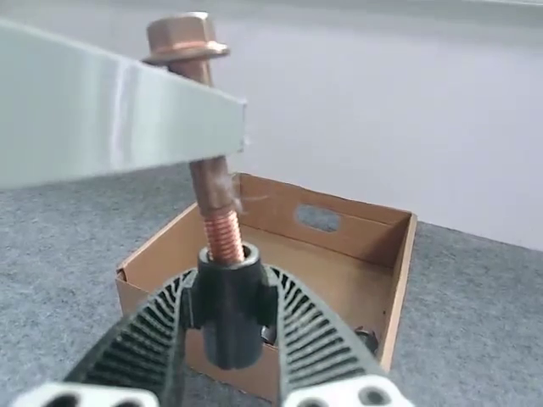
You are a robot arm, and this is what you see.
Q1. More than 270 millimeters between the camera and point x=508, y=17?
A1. yes

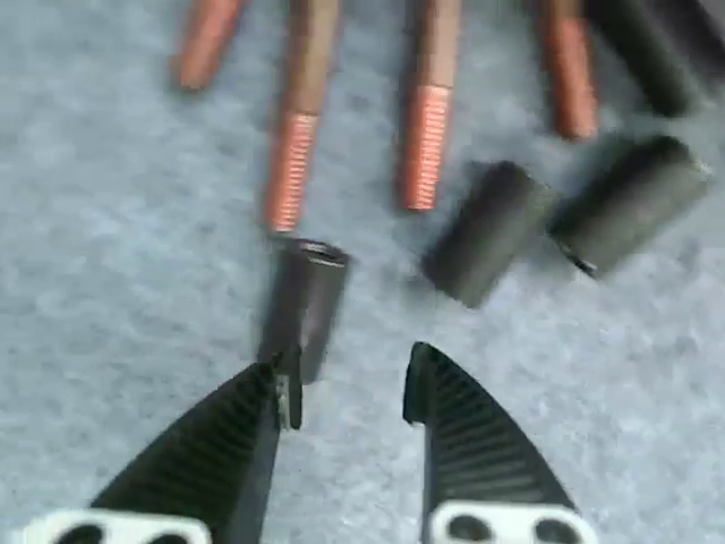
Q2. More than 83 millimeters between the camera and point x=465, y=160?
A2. yes

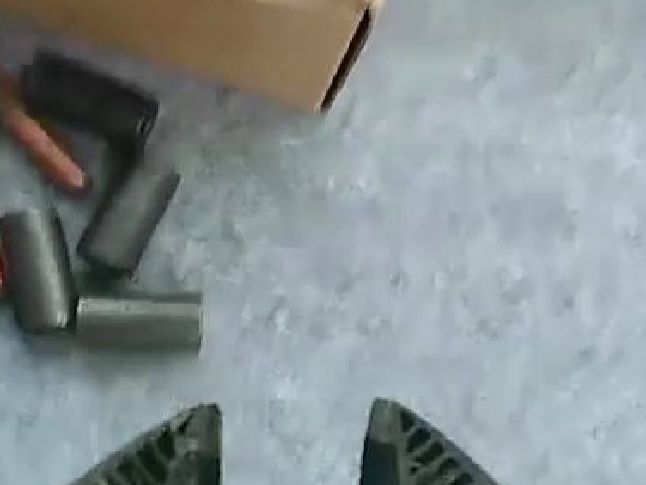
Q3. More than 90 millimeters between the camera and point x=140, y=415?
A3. yes

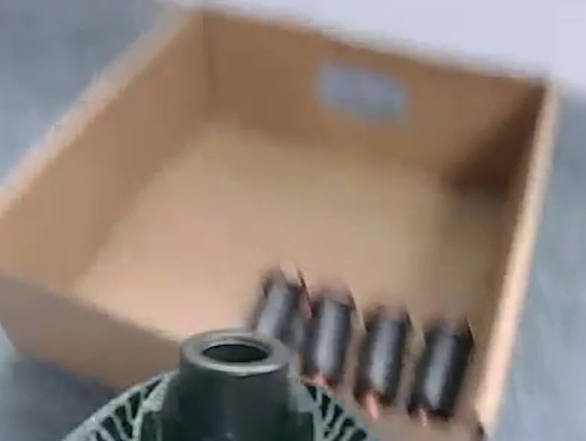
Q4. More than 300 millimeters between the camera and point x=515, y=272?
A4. no

